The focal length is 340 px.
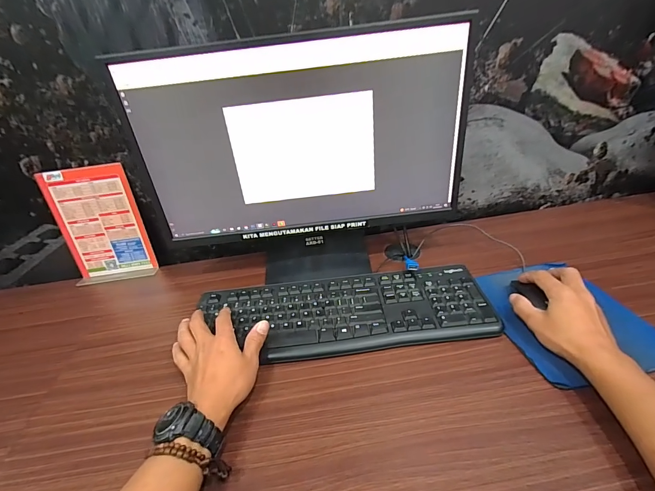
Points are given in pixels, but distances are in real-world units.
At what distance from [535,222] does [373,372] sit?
59.1 centimetres

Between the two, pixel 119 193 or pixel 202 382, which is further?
pixel 119 193

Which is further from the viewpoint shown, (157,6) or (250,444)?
(157,6)

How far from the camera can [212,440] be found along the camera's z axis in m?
0.32

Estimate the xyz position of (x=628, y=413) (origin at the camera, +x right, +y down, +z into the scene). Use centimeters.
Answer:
(27.8, 15.6, 31.0)

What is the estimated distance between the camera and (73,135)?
1.898ft

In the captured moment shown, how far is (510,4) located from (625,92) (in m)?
0.30

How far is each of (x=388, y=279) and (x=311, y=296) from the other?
12.6 centimetres

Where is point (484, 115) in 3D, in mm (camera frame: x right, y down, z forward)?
(296, -244, 655)

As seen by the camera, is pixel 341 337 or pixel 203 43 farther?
pixel 203 43

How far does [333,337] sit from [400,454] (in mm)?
161

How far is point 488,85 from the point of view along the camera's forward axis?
2.057 ft

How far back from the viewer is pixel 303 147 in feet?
1.77

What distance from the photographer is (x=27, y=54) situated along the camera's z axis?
0.52 metres

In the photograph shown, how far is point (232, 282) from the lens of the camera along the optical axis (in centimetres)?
62.8

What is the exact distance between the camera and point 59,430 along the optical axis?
39.1 cm

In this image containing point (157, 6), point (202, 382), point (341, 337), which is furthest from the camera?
point (157, 6)

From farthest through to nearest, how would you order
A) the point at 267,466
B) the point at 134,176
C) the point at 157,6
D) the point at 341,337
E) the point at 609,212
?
the point at 609,212 → the point at 134,176 → the point at 157,6 → the point at 341,337 → the point at 267,466

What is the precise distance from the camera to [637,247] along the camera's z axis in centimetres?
58.2

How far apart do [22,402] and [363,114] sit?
1.952 ft

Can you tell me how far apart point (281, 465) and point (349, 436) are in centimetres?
7.5

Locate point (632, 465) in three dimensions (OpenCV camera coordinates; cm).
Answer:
(27.8, 20.2, 30.4)

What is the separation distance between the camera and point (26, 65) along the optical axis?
524mm
